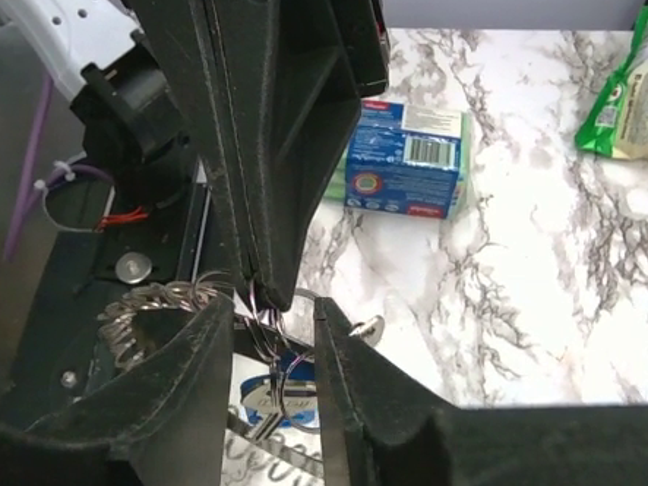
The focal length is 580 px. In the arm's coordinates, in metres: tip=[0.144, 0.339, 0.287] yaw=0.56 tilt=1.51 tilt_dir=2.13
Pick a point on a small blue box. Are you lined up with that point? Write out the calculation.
Small blue box: pixel (405, 155)
Spot straight below the gripper: (271, 311)
Gap right in the image ~ 0.096 m
Gap up in the image ~ 0.250 m
Image right, in the arm's axes = (cos(yaw), sin(yaw)) = (cos(0.56), sin(0.56)) = (0.847, 0.531)
Image up, in the arm's axes = (-sin(yaw), cos(yaw)) = (-0.531, 0.847)
Move = gap right * image right + gap up * image up = 0.096 * (0.847, 0.531) + 0.250 * (-0.531, 0.847) = (-0.051, 0.263) m
Target = tip + move = (0.144, 0.339) + (-0.051, 0.263) = (0.093, 0.602) m
Length of the move = sqrt((-0.051)**2 + 0.263**2) = 0.268 m
Lined up (within 0.02 m)? 0.268 >= 0.02, so no
